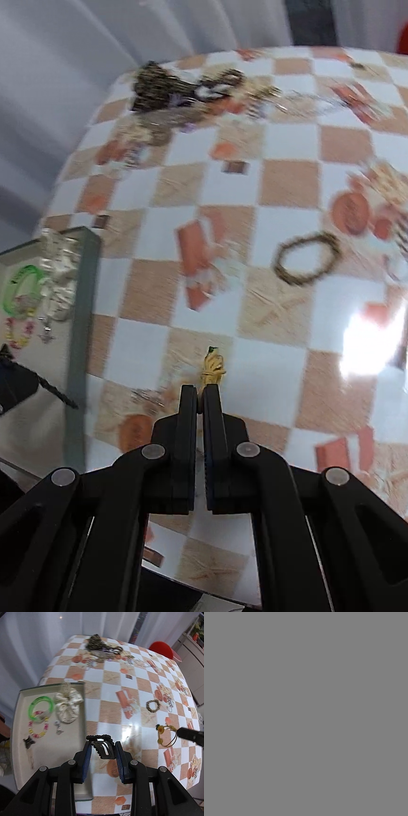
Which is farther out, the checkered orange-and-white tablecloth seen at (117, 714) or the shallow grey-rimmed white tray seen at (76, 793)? checkered orange-and-white tablecloth
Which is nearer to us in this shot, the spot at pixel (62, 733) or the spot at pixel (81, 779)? spot at pixel (81, 779)
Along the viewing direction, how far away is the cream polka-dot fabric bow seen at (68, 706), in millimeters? 226
